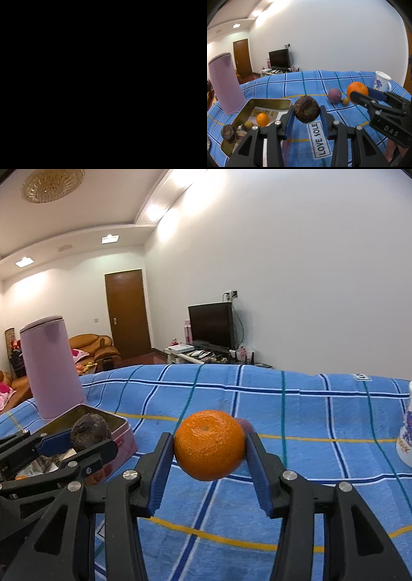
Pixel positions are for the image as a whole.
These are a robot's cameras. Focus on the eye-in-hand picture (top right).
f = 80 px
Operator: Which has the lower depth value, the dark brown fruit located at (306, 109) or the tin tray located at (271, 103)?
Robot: the dark brown fruit
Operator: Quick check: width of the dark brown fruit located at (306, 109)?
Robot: About 0.038 metres.
